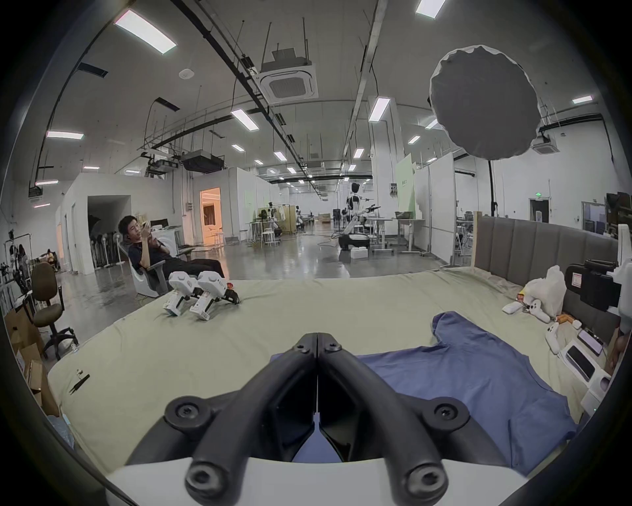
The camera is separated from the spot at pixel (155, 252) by 1.29 m.
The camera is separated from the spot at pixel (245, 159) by 6.87 m.
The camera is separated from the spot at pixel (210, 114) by 3.96 m.
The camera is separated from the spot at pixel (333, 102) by 4.95 m.
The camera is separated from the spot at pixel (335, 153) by 7.48 m.
